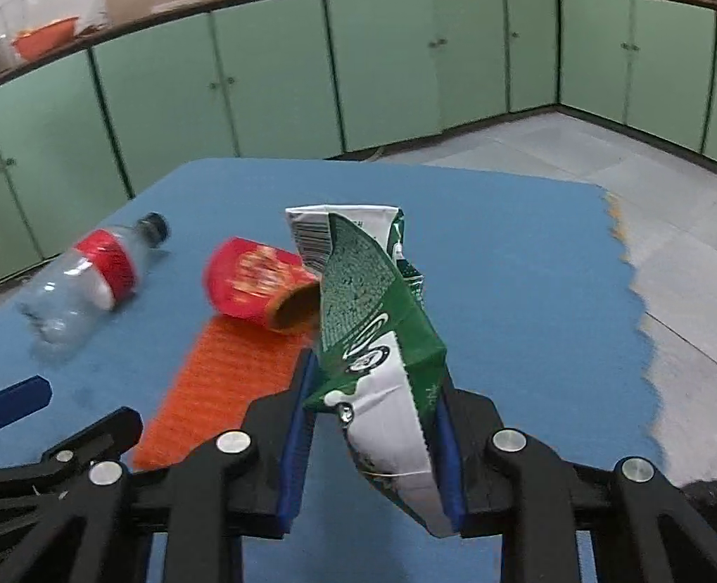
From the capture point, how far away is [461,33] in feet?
5.180

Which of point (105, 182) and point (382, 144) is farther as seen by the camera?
point (382, 144)

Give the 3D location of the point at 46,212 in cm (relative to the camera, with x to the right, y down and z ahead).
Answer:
(-110.9, -24.6, 122.2)

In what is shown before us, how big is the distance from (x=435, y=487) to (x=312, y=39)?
1.579 metres

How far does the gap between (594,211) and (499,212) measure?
85 mm

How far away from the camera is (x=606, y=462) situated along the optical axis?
0.544 feet

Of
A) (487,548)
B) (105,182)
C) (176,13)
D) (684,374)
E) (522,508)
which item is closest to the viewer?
(522,508)

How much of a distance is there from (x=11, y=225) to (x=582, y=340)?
1.682m

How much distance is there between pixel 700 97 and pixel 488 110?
1.035 metres

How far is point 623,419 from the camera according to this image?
7.07 inches

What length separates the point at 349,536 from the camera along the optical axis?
169 millimetres

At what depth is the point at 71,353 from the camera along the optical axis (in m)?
0.282

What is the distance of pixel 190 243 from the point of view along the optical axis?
387mm

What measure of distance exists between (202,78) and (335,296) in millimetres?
1423

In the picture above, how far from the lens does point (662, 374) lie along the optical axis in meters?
0.737

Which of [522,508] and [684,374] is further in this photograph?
[684,374]

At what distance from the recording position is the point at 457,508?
70 millimetres

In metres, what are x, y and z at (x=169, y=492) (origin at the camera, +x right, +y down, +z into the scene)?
(-0.036, 0.039, 0.071)

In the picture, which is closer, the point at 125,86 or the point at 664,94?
the point at 125,86

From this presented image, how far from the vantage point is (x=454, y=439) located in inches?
3.36

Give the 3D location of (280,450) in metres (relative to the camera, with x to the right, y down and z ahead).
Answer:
(-0.016, 0.033, 0.083)

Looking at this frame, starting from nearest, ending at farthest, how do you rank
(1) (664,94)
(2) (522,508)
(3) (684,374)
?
(2) (522,508) → (3) (684,374) → (1) (664,94)

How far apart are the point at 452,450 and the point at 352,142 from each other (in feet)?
5.523
